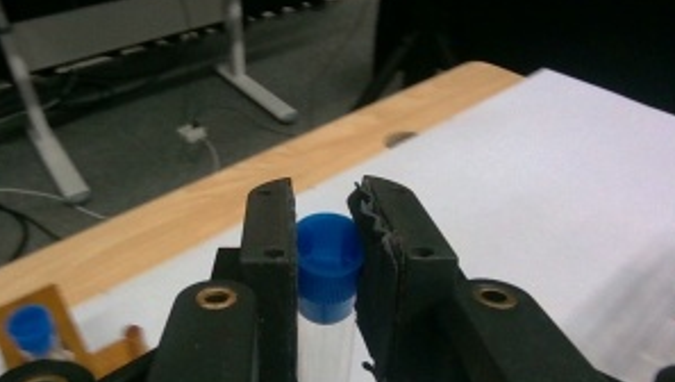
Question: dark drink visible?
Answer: No

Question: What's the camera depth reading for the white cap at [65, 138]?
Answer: Not found

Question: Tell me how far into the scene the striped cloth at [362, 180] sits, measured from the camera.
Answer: Not in view

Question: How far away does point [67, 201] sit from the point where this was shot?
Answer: 51.9 inches

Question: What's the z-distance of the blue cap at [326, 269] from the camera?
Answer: 3.6 inches

